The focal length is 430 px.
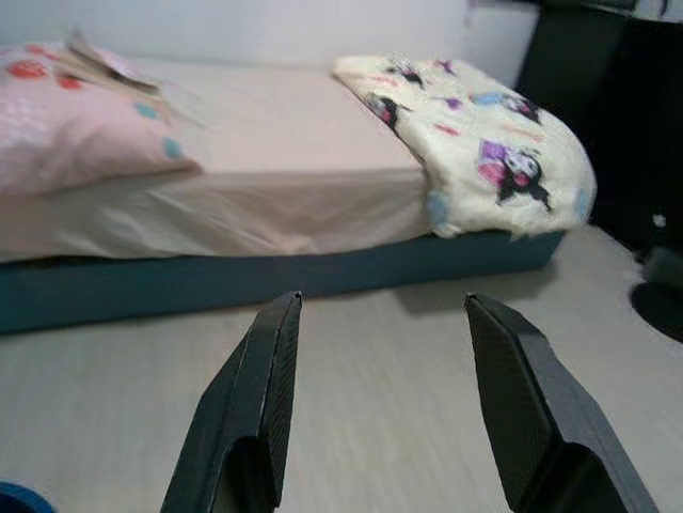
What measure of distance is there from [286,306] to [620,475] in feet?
0.222

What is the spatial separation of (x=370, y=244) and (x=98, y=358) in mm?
729

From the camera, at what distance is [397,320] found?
1273mm

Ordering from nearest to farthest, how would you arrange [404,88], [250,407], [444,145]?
[250,407], [444,145], [404,88]

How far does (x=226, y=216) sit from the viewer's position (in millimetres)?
1005

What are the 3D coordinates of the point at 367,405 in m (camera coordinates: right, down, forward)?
(0.057, 0.366, 1.024)

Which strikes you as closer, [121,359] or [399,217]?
[121,359]

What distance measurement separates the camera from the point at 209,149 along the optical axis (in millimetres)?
1023

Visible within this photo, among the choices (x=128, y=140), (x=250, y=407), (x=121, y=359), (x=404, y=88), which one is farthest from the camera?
(x=404, y=88)

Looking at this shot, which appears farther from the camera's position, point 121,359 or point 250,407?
point 121,359

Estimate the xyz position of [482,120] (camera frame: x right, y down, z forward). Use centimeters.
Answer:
(44.5, -41.5, 138.6)

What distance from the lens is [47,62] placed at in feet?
2.973

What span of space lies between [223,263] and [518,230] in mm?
769

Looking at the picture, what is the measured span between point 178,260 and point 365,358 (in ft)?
1.748

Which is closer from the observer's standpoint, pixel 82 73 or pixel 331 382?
pixel 82 73

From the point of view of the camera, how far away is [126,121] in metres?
0.846

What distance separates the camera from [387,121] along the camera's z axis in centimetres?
131.9

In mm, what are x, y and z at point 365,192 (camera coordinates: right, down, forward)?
(56, -145, 1097)

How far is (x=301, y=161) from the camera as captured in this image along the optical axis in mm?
1052

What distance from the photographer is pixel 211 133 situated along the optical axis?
1.094 meters

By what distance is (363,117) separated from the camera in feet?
4.435

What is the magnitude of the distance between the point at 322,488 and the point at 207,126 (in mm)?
889

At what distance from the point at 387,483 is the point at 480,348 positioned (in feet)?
2.956
